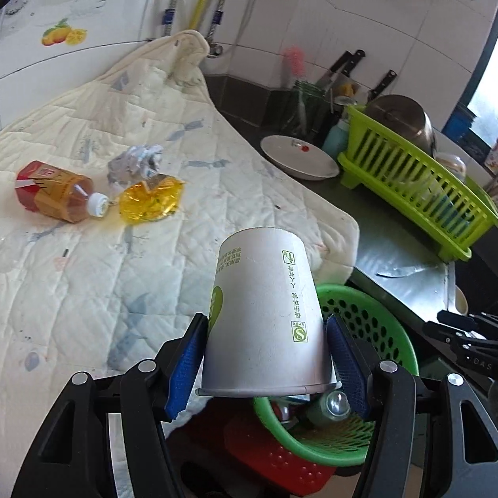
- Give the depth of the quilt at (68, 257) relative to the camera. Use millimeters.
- 226 mm
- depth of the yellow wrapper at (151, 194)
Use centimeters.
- 28.0 cm
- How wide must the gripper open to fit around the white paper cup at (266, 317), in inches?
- 2.1 in
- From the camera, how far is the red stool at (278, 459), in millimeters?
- 368 mm
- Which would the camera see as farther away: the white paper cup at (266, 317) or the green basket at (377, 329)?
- The green basket
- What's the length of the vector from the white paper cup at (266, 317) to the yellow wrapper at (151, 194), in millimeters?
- 254 mm
